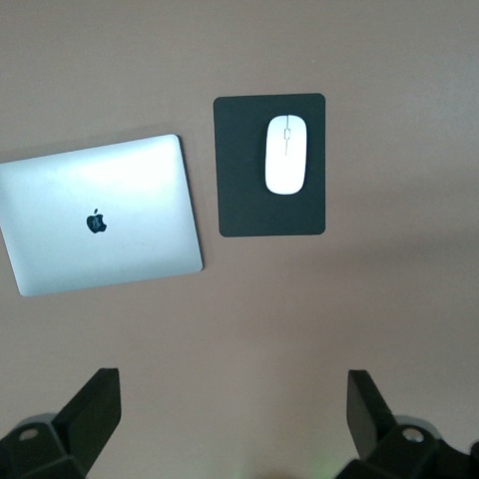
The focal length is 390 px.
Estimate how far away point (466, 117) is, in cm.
56.5
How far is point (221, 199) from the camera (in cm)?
59.6
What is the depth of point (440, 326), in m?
0.63
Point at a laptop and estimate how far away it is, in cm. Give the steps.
Pixel: (93, 217)
Edge pixels: (2, 234), (191, 201)
Size in pixels = √((191 - 2)² + (234 - 201)²) = 192 px
Actual size ≈ 30.8 cm
Distance = focal length · actual size / size in pixels = 390 · 30.8 / 192 = 62.6 cm
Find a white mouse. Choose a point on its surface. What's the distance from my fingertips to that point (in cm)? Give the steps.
Where the fingertips would meet: at (233, 390), depth ≈ 16.4 cm
White mouse: at (286, 144), depth ≈ 55.7 cm
Ahead = object depth - fingertip depth = 55.7 - 16.4 = 39.3 cm
Right of the fingertips ≈ 5.2 cm
Down from the fingertips ≈ -20.6 cm
Distance = √(ahead² + right² + down²) = √(39.3² + 5.2² + (-20.6)²) = 44.7 cm
